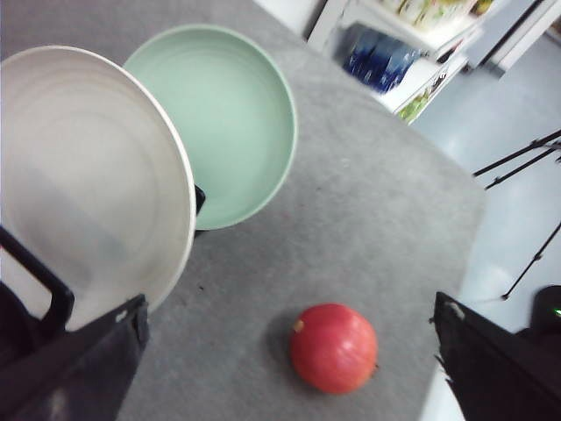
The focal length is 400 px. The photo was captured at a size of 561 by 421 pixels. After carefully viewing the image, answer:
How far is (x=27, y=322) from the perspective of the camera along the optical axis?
11.87 inches

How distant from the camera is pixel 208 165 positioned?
1.437ft

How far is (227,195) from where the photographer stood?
16.93 inches

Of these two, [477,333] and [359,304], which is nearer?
[477,333]

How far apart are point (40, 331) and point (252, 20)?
2.588ft

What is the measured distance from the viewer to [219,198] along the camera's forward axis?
0.430 m

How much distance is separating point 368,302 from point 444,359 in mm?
394

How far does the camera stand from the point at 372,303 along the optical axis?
50.1 cm

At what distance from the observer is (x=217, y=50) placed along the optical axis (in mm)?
428

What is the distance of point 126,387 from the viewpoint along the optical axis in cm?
11.0

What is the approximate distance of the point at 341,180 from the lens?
0.637 m

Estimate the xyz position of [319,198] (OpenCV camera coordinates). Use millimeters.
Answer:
(41, -17, 585)

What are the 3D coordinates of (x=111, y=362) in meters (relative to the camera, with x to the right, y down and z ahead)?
(-0.045, 0.038, 0.099)

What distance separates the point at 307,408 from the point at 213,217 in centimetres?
21.0

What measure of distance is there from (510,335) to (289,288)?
372 millimetres

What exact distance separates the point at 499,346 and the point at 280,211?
44.7cm

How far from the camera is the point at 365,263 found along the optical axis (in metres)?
0.541

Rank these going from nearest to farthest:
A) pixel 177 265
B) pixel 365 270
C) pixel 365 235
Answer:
pixel 177 265, pixel 365 270, pixel 365 235

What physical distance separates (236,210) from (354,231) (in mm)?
213

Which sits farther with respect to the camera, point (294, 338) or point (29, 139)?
point (294, 338)

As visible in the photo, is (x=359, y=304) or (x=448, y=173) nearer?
(x=359, y=304)

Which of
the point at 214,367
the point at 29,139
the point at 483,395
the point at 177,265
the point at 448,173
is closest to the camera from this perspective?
the point at 483,395

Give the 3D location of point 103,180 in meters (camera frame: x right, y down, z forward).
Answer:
(-0.148, -0.023, 0.316)
